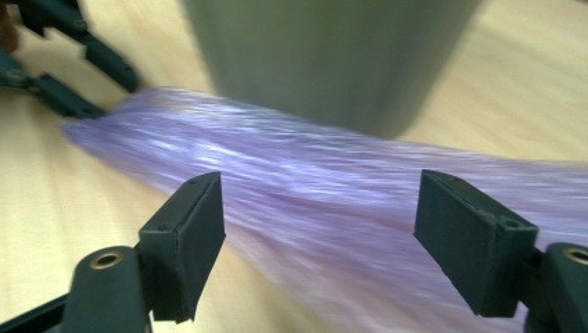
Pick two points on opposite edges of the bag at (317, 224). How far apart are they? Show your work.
Real size ≈ 9.6 cm
Edges: (303, 302), (335, 128)
Size in the image = √((335 − 303)² + (302 − 128)²) = 177 px
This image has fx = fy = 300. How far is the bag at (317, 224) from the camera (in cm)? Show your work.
Depth = focal length × real size / size in the image = 300 × 9.6 / 177 = 16.3 cm
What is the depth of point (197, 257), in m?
0.07
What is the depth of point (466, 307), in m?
0.13
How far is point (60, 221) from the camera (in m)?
0.16
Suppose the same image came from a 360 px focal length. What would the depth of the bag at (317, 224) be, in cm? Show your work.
Depth = focal length × real size / size in the image = 360 × 9.6 / 177 = 19.5 cm
